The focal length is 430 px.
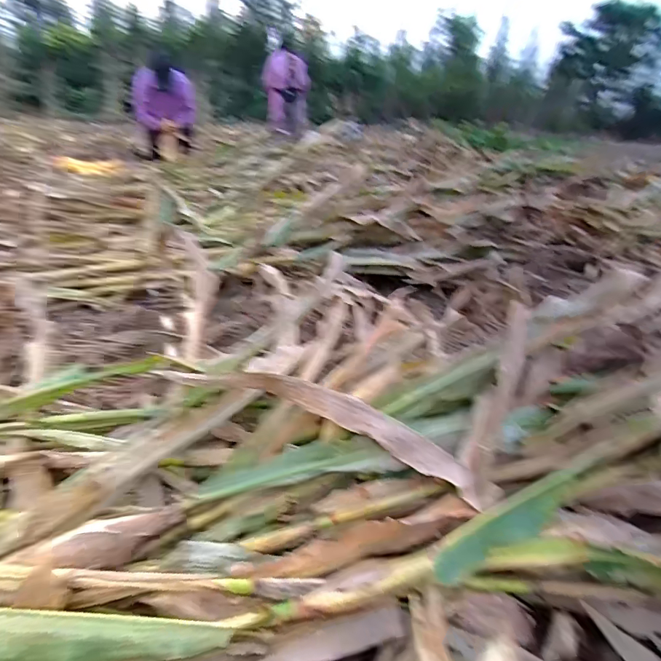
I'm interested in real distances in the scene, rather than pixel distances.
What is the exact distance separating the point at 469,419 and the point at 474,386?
69 mm

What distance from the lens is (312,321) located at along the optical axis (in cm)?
103.4

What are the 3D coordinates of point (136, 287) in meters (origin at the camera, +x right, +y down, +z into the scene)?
(-0.730, -0.163, 1.604)

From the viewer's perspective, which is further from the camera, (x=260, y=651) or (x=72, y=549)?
(x=72, y=549)

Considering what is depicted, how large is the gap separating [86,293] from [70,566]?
1303 mm

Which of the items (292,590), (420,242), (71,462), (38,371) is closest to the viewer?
(292,590)

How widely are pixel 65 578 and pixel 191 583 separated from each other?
14.5cm

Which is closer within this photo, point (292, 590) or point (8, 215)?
point (292, 590)

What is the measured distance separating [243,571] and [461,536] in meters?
0.289

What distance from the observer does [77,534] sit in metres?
0.543

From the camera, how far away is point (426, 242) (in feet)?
5.570

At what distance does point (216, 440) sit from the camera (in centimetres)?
73.2

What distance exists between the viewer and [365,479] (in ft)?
2.263

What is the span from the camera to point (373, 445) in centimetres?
64.1

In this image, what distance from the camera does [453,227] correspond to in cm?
186.3

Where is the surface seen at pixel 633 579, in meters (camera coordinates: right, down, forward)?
(0.400, 0.329, 0.562)

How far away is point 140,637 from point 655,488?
74.0cm

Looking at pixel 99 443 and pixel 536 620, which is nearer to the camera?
pixel 536 620

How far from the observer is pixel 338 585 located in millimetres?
535

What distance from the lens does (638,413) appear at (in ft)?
2.160

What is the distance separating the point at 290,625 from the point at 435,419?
14.40 inches

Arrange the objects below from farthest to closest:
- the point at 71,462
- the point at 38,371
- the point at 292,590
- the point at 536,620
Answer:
the point at 38,371, the point at 71,462, the point at 536,620, the point at 292,590

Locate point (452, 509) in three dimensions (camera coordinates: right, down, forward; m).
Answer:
(0.176, 0.259, 0.616)
